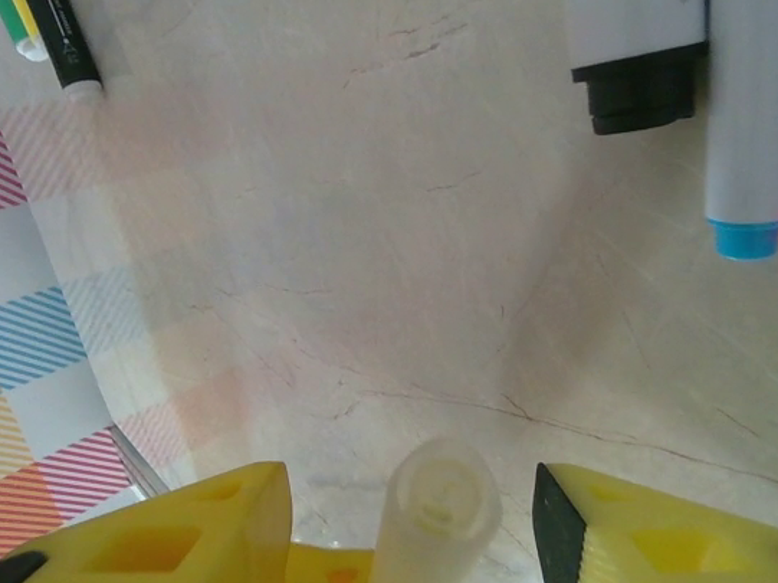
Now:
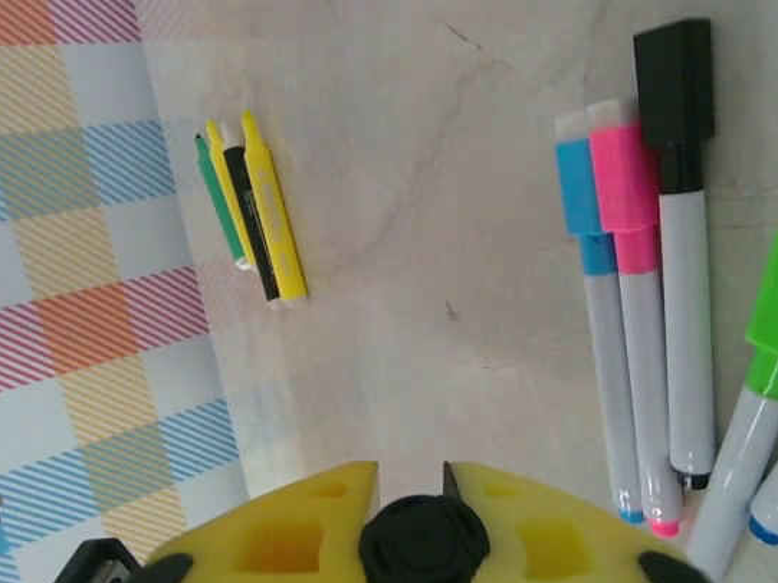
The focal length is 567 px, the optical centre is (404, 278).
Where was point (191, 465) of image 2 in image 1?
[24, 369]
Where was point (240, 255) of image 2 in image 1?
[22, 36]
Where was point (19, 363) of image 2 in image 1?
out of view
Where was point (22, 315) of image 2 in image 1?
out of view
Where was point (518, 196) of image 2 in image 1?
out of view
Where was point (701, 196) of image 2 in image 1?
out of view
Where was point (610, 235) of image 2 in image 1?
out of view
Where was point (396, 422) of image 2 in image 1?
[262, 233]
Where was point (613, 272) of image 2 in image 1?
out of view
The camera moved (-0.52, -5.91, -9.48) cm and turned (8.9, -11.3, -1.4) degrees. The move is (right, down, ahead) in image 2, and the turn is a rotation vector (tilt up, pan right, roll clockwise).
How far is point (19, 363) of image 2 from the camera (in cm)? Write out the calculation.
In image 1: out of view, so can't triangulate
Estimated depth ≈ 60.0 cm
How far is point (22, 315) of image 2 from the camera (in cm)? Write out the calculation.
In image 1: out of view, so can't triangulate
Estimated depth ≈ 59.8 cm
